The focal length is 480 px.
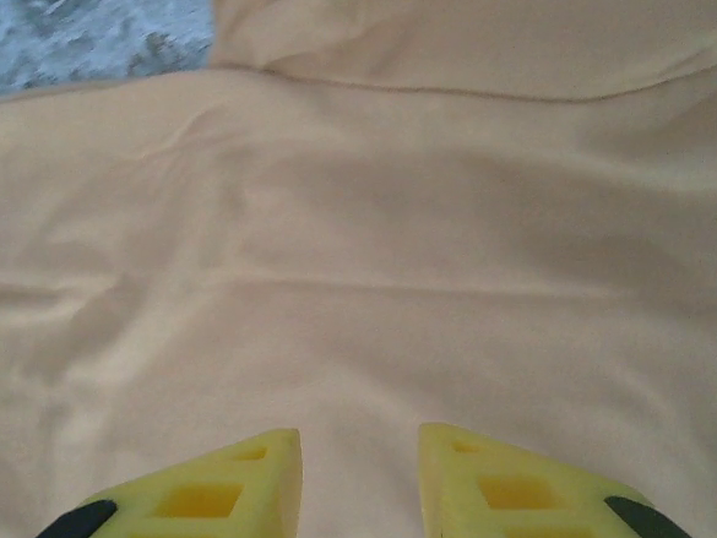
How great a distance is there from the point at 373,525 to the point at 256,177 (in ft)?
0.405

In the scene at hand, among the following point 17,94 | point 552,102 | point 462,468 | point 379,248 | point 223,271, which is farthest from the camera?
point 17,94

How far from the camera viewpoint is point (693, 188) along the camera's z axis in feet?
0.391

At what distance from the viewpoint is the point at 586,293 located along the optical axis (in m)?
0.130

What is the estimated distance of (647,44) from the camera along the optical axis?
0.119 meters

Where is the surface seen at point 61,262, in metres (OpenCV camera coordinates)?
(-0.124, -0.003, 0.197)

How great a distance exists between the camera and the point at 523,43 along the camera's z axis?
5.07 inches

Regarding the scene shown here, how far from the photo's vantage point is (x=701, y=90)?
0.116 m

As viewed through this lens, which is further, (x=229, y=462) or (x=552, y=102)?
(x=552, y=102)

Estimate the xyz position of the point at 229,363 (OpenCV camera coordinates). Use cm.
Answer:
(-4.7, 3.4, 17.3)

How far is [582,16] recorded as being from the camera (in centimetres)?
12.3

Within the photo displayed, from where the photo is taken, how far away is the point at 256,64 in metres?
0.157

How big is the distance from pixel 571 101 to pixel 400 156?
0.049 metres

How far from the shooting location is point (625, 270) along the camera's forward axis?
126 millimetres

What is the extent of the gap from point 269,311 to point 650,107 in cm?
12.7

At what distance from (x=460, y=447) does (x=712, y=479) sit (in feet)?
0.293

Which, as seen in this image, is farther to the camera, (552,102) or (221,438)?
(221,438)

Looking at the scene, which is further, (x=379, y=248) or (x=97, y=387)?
(x=97, y=387)

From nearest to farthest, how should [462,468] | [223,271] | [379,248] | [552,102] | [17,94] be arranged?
1. [462,468]
2. [552,102]
3. [379,248]
4. [223,271]
5. [17,94]

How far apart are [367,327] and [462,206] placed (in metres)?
0.048

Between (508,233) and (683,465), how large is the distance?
7.6 centimetres

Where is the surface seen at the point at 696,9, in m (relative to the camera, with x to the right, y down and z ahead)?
(0.082, -0.063, 0.115)

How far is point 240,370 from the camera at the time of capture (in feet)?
0.563
